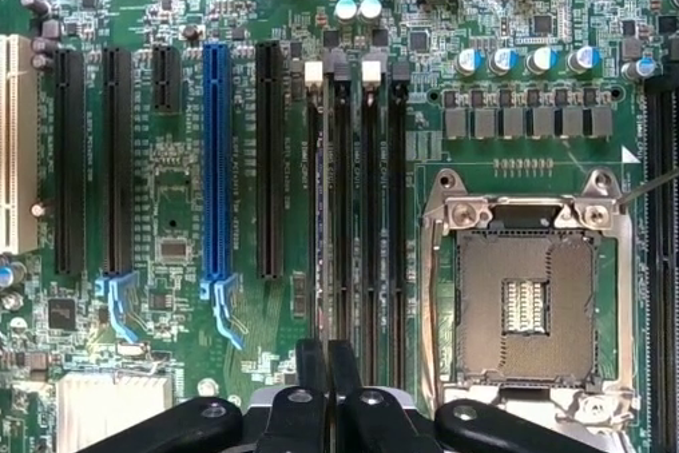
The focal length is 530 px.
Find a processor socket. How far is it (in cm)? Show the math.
Position in the image: (524, 298)
Endpoints: (421, 310), (634, 310)
Apparent span = 634 - 421 = 213 px
True span: about 7.8 cm
Depth = focal length * true span / apparent span = 530 * 7.8 / 213 = 19.4 cm
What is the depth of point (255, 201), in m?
0.205
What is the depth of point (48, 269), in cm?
21.7
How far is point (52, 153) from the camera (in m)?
0.215
